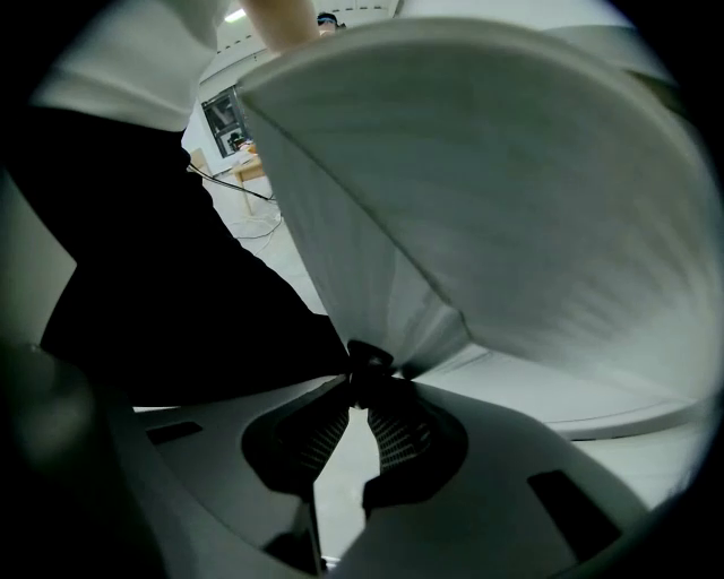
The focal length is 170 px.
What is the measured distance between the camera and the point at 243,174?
1.047 meters

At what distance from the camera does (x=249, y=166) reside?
100.0 centimetres
